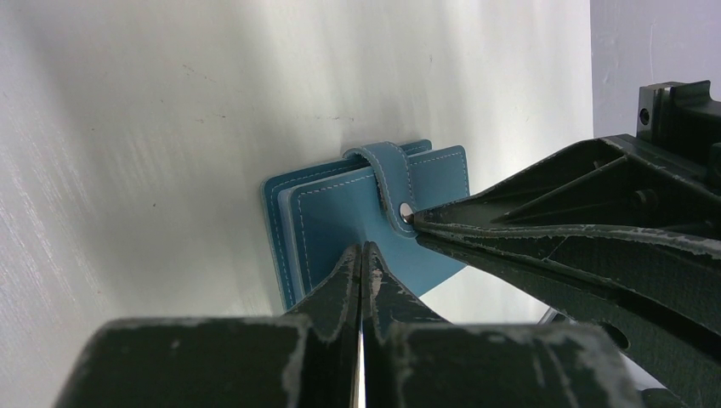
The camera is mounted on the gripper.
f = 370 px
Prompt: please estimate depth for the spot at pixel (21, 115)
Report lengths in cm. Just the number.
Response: 9.5

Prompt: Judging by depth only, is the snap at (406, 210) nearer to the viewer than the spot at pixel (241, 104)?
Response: No.

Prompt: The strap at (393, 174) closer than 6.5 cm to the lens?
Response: No.

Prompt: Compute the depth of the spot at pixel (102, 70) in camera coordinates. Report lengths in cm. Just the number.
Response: 10.6

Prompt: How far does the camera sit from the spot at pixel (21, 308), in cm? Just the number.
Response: 9.9

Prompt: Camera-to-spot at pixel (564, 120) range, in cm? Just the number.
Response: 34.5

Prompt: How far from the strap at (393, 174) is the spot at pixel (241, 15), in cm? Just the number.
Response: 8.3

